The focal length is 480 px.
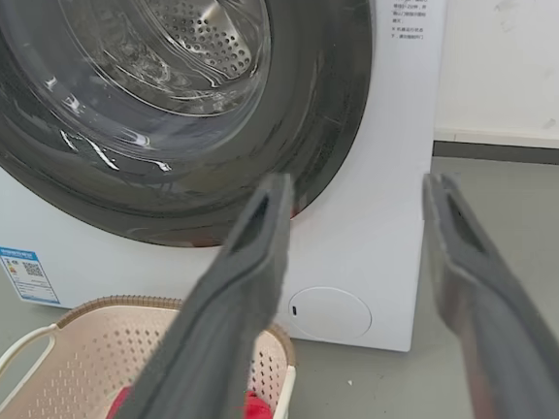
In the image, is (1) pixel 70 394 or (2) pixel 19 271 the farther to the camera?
(2) pixel 19 271

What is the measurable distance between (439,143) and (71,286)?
0.810 meters

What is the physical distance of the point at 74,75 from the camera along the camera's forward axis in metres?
0.590

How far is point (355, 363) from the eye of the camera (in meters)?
0.717

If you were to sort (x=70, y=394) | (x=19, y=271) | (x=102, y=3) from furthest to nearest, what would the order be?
(x=19, y=271) → (x=70, y=394) → (x=102, y=3)

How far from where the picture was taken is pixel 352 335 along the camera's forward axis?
687 millimetres

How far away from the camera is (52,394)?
0.621 m

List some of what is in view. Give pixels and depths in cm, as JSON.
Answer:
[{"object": "washing machine door", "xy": [324, 30], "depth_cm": 38.3}]

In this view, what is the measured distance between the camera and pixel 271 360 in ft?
1.913

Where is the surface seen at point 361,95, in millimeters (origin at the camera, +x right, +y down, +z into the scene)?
(69, -98, 401)

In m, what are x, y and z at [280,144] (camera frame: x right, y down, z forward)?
(0.001, -0.064, 0.469)

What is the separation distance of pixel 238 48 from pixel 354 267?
298 mm

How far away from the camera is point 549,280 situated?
0.793 meters

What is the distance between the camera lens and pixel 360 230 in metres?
0.567

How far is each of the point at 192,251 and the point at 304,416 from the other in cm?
26.4

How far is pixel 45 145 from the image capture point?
1.886ft

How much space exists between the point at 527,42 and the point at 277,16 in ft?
2.464

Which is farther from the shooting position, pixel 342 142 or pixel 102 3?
pixel 102 3
